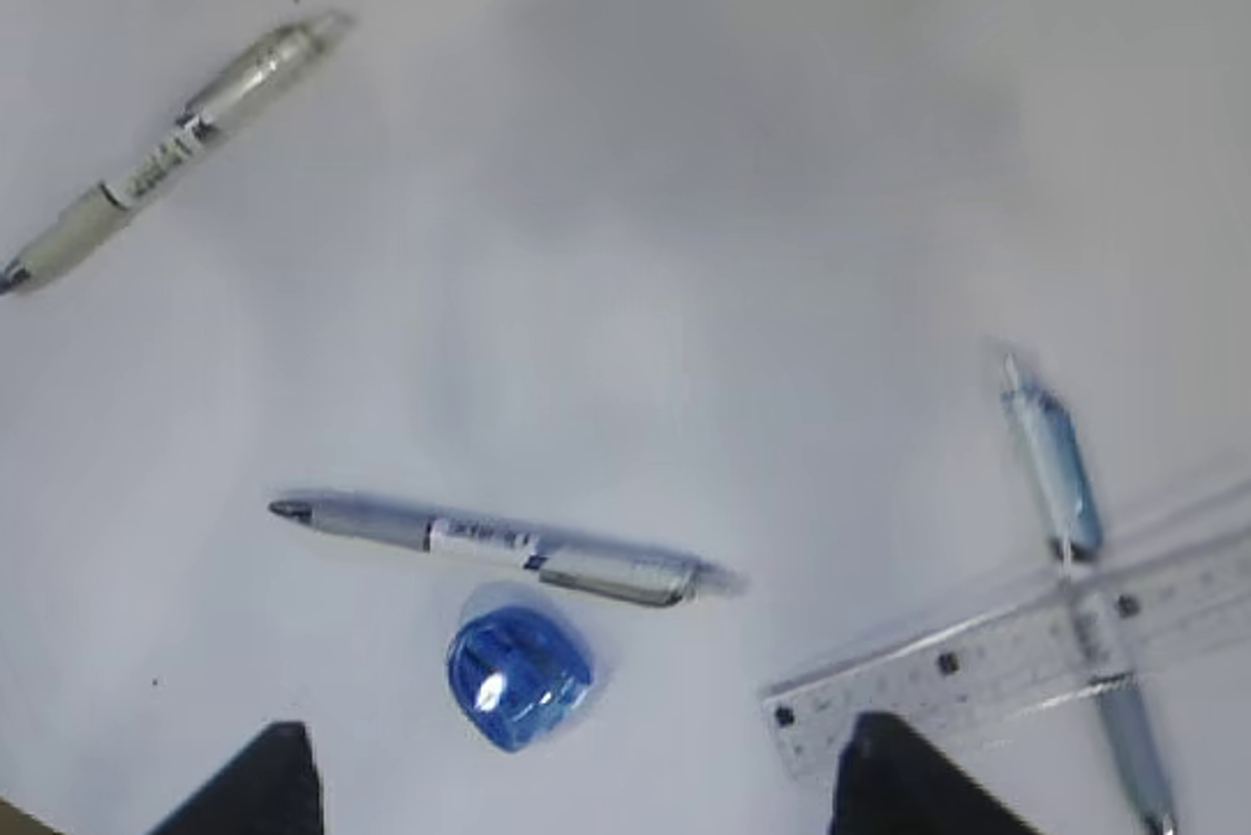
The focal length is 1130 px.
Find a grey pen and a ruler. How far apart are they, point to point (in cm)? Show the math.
Grey pen: pixel (1041, 422), depth ≈ 31.8 cm
Ruler: pixel (1240, 588), depth ≈ 31.2 cm
Offset in the image plane ≈ 6.9 cm
Depth offset = 31.8 - 31.2 = 0.6 cm
Distance = √(offset in the image plane² + depth offset²) = √(6.9² + 0.6²) = 6.9 cm
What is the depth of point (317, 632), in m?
0.37
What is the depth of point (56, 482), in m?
0.39
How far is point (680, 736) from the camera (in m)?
0.35
